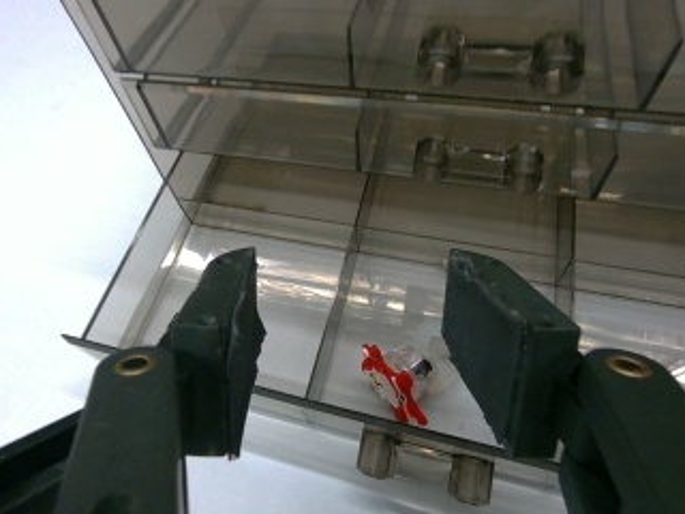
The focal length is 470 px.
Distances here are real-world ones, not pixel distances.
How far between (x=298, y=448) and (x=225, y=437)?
8.2 centimetres

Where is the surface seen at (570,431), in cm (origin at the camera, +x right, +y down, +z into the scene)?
(3.3, 2.6, 7.0)

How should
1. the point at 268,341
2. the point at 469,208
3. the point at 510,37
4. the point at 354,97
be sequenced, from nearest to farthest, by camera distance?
the point at 510,37
the point at 354,97
the point at 268,341
the point at 469,208

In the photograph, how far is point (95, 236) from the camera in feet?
0.66

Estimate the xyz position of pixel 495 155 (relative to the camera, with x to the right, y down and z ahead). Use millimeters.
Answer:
(43, -29, 135)

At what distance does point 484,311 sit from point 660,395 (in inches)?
1.07

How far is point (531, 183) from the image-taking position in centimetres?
13.4

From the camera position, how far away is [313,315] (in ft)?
0.56

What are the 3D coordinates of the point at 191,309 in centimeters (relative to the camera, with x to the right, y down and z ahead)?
(-2.4, 0.8, 7.3)

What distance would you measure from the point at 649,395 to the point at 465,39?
8.4cm

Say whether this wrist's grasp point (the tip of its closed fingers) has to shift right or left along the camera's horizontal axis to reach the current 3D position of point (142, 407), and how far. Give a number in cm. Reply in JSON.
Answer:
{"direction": "left", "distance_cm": 2.7}

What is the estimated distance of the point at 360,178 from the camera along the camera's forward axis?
206mm

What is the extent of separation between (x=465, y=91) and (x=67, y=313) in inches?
6.61

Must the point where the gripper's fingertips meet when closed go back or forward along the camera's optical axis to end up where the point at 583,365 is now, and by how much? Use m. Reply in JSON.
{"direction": "back", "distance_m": 0.042}

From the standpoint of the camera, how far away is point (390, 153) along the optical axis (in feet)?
0.48

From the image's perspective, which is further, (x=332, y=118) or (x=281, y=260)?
(x=281, y=260)

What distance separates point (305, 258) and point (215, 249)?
0.127 ft

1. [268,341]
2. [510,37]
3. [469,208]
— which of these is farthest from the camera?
[469,208]

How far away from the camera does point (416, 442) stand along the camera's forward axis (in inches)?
4.89

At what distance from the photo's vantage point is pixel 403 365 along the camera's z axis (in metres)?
0.14

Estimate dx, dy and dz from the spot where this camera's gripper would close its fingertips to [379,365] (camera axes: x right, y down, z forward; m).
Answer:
(0.010, 0.026, 0.027)

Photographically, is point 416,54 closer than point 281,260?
Yes

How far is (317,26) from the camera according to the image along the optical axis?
0.12m

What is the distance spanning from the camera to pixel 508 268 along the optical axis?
9.1 centimetres

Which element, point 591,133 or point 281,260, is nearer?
point 591,133

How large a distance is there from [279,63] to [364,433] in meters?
0.11

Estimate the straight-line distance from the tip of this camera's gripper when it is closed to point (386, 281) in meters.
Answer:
0.07
